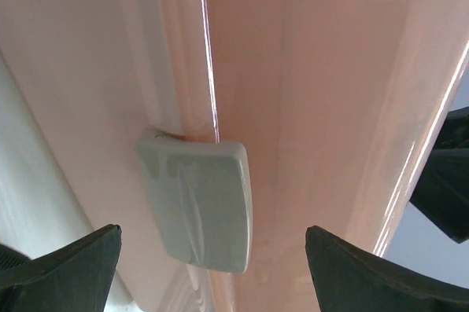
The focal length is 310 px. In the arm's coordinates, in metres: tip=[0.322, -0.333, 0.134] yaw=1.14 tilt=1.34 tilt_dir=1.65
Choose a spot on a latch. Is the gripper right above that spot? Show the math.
Latch: pixel (198, 200)
Going straight down, the gripper lands at: (12, 204)
Offset right in the picture ~ 0.009 m
Offset up in the picture ~ 0.012 m
Picture right, in the arm's axes = (cos(yaw), sin(yaw)) = (cos(1.14), sin(1.14)) = (0.418, 0.909)
Picture up, in the arm's axes = (-sin(yaw), cos(yaw)) = (-0.909, 0.418)
Move = offset right * picture right + offset up * picture up = 0.009 * (0.418, 0.909) + 0.012 * (-0.909, 0.418) = (-0.007, 0.013) m
New position = tip + move = (0.322, -0.333) + (-0.007, 0.013) = (0.315, -0.320) m
Length of the move = sqrt((-0.007)**2 + 0.013**2) = 0.015 m
Lined up (within 0.02 m)? 0.015 < 0.02, so yes
